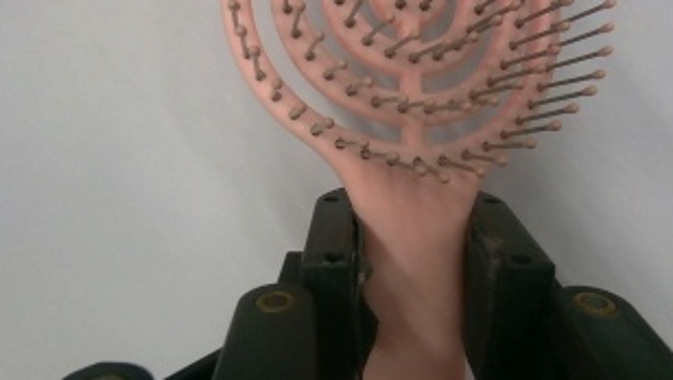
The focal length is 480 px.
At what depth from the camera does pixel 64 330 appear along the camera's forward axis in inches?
5.42

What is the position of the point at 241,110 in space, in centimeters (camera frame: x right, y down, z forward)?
(-2.8, -2.4, 14.5)

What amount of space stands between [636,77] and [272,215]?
118 millimetres

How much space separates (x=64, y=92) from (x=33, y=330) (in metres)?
0.071

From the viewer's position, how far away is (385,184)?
8.6 cm

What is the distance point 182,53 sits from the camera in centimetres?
14.8

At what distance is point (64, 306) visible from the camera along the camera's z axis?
0.455ft

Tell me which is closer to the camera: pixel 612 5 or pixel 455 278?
pixel 455 278

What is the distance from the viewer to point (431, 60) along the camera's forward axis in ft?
0.269

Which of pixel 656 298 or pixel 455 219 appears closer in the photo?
pixel 455 219

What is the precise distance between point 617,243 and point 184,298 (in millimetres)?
126

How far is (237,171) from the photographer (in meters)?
0.142

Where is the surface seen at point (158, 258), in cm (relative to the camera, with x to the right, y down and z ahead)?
(-5.1, 2.0, 13.9)

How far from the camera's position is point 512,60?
8.1 centimetres

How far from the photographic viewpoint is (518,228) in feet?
0.271

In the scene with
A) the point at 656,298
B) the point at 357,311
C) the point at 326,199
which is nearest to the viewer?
the point at 357,311

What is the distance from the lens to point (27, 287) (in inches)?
5.51

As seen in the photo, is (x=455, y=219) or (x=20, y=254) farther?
(x=20, y=254)

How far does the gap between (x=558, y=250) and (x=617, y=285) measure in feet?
0.064

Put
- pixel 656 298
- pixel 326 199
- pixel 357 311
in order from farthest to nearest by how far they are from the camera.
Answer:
pixel 656 298 > pixel 326 199 > pixel 357 311

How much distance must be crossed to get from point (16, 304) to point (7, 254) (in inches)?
0.58

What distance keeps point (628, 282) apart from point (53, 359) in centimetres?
16.6

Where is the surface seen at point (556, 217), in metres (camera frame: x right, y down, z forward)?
(0.065, 0.008, 0.136)
